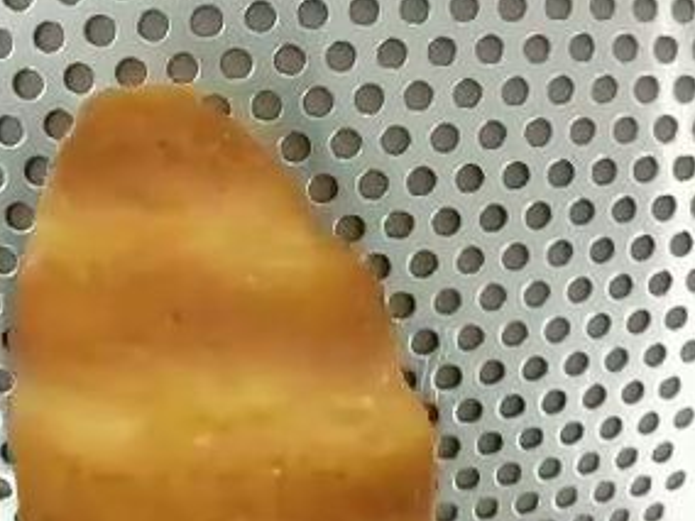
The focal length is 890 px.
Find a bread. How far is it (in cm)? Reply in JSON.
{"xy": [223, 439], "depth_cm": 9.1}
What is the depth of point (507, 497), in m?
0.16
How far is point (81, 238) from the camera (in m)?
0.10
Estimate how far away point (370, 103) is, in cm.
13.8
